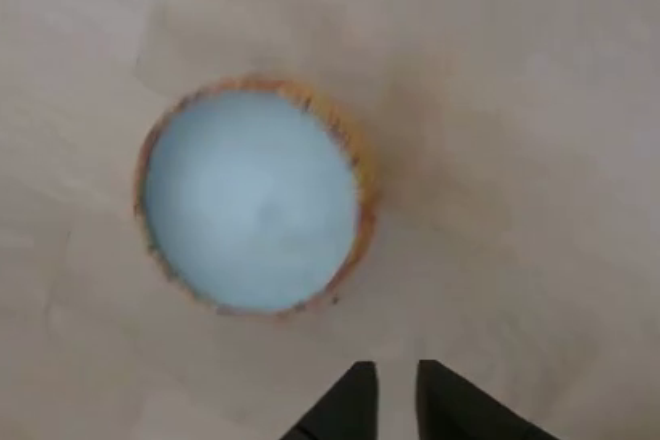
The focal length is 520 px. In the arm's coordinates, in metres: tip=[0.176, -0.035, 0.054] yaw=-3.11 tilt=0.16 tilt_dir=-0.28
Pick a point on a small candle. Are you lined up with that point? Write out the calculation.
Small candle: at (256, 199)
Spot straight below the gripper: (407, 288)
Gap right in the picture ~ -0.039 m
Gap up in the picture ~ 0.032 m
Picture right, in the arm's axes = (cos(yaw), sin(yaw)) = (cos(-3.11), sin(-3.11)) = (-1.000, -0.032)
Picture up, in the arm's axes = (-sin(yaw), cos(yaw)) = (0.032, -1.000)
Move = gap right * picture right + gap up * picture up = -0.039 * (-1.000, -0.032) + 0.032 * (0.032, -1.000) = (0.040, -0.031) m
Target = tip + move = (0.176, -0.035) + (0.040, -0.031) = (0.216, -0.066) m
Length of the move = sqrt(0.040**2 + (-0.031)**2) = 0.051 m
Lined up (within 0.02 m)? 0.051 >= 0.02, so no
